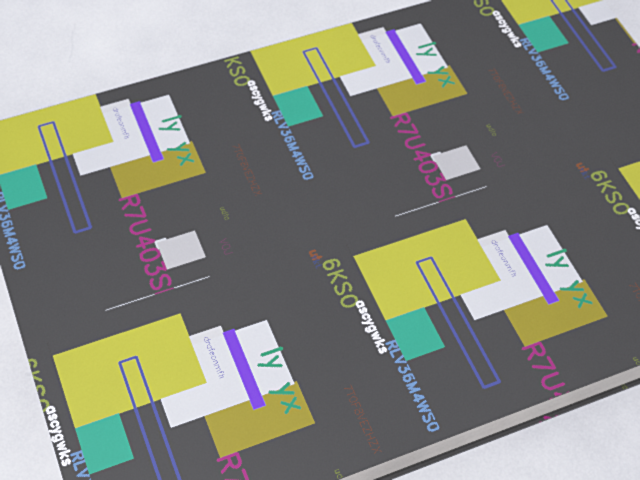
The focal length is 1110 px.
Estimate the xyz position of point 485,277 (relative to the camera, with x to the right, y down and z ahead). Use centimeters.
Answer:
(4.6, 1.0, 30.7)

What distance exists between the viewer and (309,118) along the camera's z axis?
1.109ft

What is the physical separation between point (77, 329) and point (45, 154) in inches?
2.42

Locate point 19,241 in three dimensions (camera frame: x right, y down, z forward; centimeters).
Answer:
(-8.4, 0.0, 31.0)

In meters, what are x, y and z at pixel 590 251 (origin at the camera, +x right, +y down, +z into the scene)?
(0.076, 0.003, 0.313)

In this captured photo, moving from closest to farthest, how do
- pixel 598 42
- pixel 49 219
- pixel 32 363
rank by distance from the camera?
pixel 32 363
pixel 49 219
pixel 598 42

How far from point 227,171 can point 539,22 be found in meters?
0.118

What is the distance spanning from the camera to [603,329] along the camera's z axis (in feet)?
0.980

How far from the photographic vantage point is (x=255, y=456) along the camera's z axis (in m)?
0.276

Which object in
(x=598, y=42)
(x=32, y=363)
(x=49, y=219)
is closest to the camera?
(x=32, y=363)

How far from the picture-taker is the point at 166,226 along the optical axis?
1.032 feet

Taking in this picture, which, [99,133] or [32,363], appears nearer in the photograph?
[32,363]

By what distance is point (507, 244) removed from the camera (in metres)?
0.314

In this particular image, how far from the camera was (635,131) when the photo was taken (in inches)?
13.31

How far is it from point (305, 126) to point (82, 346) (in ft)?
0.315

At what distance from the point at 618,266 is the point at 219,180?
117 mm

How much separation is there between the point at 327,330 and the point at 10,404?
0.088 meters

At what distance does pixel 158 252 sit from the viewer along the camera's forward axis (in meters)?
0.309

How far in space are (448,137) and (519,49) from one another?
4.5 centimetres

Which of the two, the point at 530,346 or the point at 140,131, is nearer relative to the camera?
the point at 530,346

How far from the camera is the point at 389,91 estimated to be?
1.131 ft

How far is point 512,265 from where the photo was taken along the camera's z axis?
0.310 m
